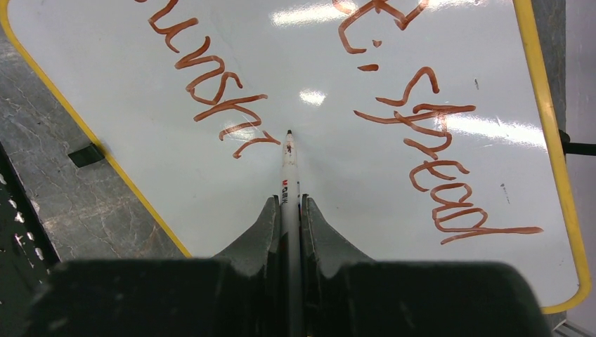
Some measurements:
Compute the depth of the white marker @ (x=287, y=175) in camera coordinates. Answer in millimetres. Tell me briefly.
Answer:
Seen from the camera, the white marker @ (x=287, y=175) lies at a depth of 154 millimetres.
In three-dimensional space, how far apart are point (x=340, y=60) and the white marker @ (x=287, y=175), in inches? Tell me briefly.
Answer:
The estimated distance from the white marker @ (x=287, y=175) to point (x=340, y=60) is 2.7 inches.
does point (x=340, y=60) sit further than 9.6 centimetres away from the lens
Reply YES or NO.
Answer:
YES
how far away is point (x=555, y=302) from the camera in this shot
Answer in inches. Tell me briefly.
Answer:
The z-distance from the camera to point (x=555, y=302) is 8.1 inches.
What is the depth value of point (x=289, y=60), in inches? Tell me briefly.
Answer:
From the viewpoint of this photo, point (x=289, y=60) is 6.7 inches away.
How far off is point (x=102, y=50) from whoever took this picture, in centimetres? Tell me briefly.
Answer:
Point (x=102, y=50) appears at a camera distance of 19.4 centimetres.
